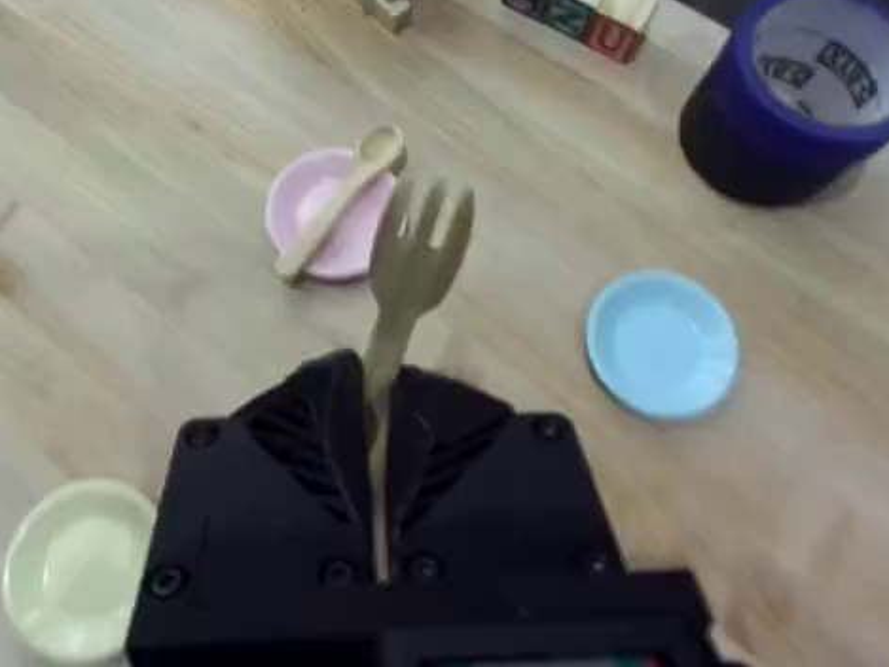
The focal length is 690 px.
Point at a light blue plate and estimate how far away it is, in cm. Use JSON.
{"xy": [662, 342], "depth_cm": 37.3}
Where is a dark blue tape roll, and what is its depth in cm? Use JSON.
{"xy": [804, 90], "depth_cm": 40.4}
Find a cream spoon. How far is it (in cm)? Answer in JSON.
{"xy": [342, 201], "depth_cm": 38.8}
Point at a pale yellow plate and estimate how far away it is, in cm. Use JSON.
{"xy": [82, 565], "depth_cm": 33.3}
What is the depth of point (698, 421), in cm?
36.3
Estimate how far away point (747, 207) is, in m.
0.403
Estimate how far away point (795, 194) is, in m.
0.385
